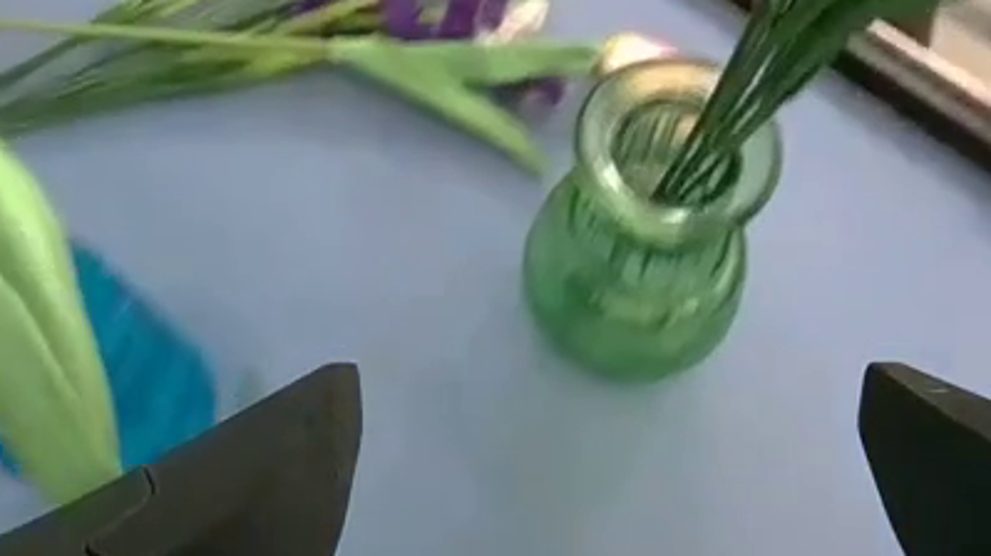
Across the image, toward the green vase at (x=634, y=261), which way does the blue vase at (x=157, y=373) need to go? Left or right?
Right.

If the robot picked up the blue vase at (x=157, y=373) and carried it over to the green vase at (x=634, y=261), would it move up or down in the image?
Up.

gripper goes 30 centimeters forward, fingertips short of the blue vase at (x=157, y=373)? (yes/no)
No.

